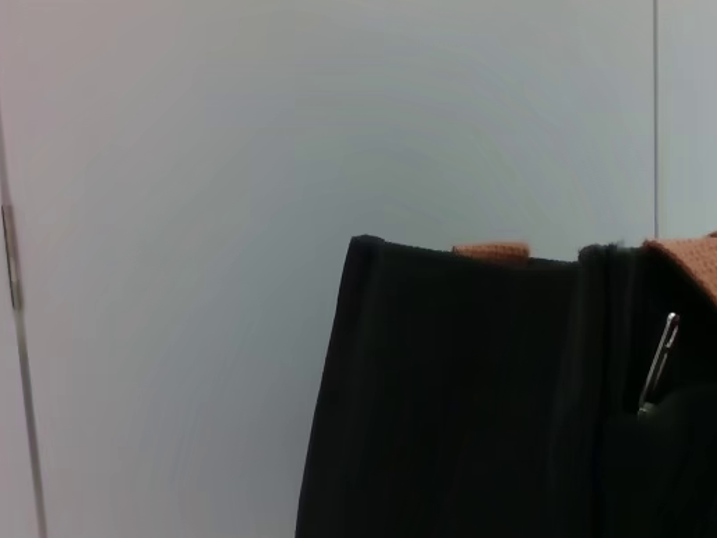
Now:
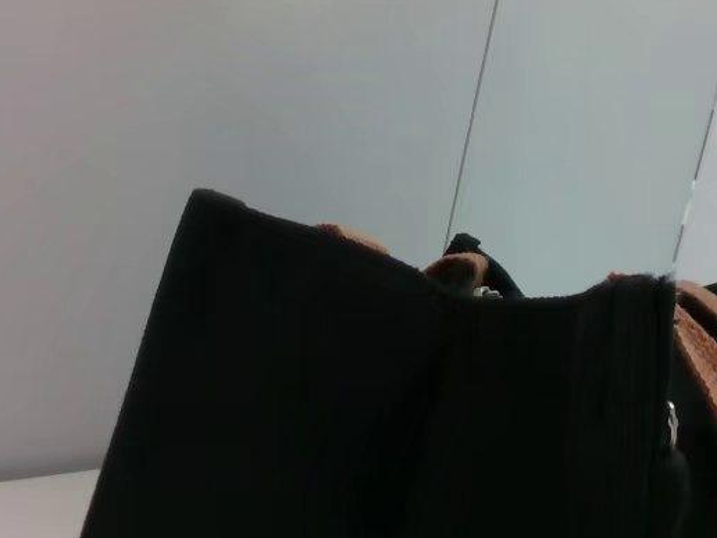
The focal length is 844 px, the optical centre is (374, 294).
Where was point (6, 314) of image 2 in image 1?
[168, 441]
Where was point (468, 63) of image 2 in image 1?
[638, 12]
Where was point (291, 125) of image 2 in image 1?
[443, 141]
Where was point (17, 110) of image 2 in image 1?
[128, 203]
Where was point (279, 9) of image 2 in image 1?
[401, 7]
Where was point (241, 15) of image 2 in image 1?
[358, 27]
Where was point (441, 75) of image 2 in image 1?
[608, 36]
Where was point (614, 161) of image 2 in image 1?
out of view
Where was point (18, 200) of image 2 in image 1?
[153, 307]
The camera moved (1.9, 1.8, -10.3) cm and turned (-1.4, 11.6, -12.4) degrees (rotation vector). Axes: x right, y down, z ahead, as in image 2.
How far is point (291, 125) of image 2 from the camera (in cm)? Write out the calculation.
In image 1: (443, 141)
Lens distortion: small
With the camera's turn undone = (443, 141) rotated by (1.4, -11.6, 12.4) degrees = (307, 120)
Shift in x = 307 - 291 = 16 px
Pixels from centre = 307 - 374 = -67 px
Depth = (focal length * move right - pixels from centre * move ahead) / shift = (844 * 1.9 - (-67) * (-10.3)) / 16 = (1603.6 - 690.1) / 16 = 913.5 / 16 = 57.1 cm
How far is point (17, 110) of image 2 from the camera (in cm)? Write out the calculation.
In image 1: (128, 203)
Lens distortion: small
With the camera's turn undone = (128, 203) rotated by (1.4, -11.6, 12.4) degrees = (-41, 99)
Shift in x = -41 - 17 = -58 px
Pixels from centre = -41 - 374 = -415 px
Depth = (focal length * move right - pixels from centre * move ahead) / shift = (844 * 1.9 - (-415) * (-10.3)) / (-58) = (1603.6 - 4274.5) / (-58) = -2670.9 / (-58) = 46.1 cm
